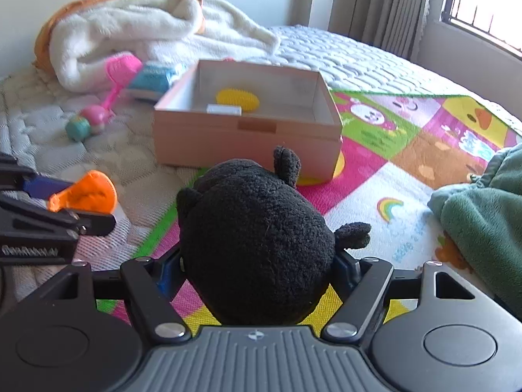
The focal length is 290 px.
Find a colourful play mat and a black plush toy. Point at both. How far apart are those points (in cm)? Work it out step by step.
Colourful play mat: at (400, 163), depth ≈ 37.5 cm
Black plush toy: at (256, 241), depth ≈ 9.5 cm
Difference across the image ≈ 20.8 cm
Depth difference = 37.5 − 9.5 = 28.0 cm
Total distance = √(difference across the image² + depth difference²) = √(20.8² + 28.0²) = 34.9 cm
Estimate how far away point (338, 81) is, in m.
0.641
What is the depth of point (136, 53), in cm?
49.7
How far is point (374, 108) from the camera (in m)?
0.523
